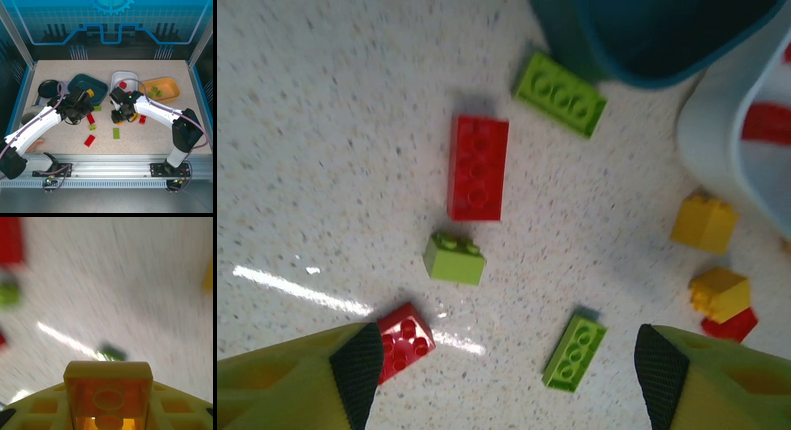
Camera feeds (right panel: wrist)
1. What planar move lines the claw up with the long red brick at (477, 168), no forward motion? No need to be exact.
left 2 centimeters and up 0 centimeters
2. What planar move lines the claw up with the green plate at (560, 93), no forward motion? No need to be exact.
right 3 centimeters and up 4 centimeters
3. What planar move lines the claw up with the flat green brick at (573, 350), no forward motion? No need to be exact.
right 5 centimeters and down 16 centimeters
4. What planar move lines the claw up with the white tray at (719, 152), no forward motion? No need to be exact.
right 15 centimeters and up 0 centimeters
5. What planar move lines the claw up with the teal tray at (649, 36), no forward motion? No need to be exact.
right 10 centimeters and up 7 centimeters
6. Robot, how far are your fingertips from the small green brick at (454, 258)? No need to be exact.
12 centimeters
